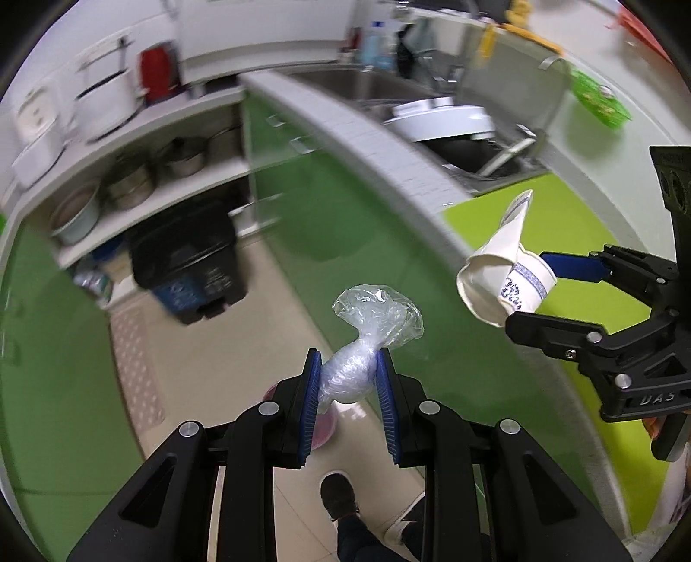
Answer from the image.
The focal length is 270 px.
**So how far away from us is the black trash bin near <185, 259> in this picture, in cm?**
It's roughly 72.8cm from the lens.

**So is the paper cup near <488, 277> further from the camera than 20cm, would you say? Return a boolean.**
false

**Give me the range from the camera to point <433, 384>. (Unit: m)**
Estimated at 0.458m.

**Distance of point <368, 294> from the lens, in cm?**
That's 12.2cm.

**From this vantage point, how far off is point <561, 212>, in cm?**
I'd say 36.0cm.

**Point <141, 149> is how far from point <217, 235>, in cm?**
It comes to 60.4cm.

